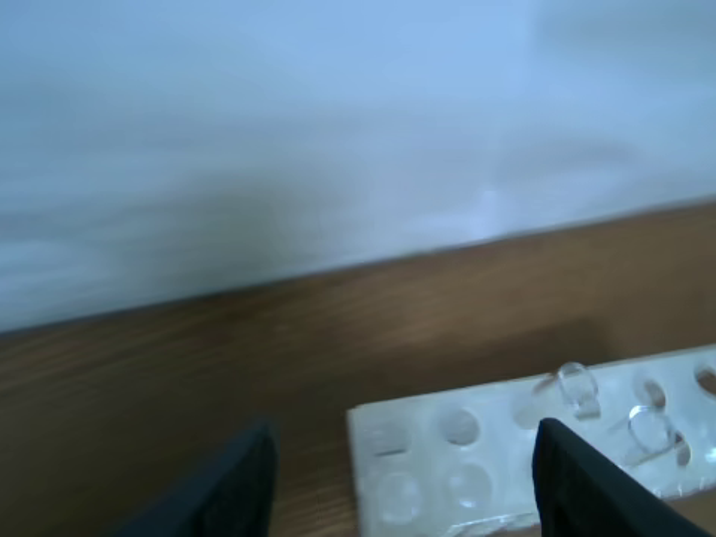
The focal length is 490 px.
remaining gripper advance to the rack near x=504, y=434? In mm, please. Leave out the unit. 83
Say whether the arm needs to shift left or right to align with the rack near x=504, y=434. right
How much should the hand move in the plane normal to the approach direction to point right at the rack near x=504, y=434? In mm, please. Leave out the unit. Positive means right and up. [38, -79]
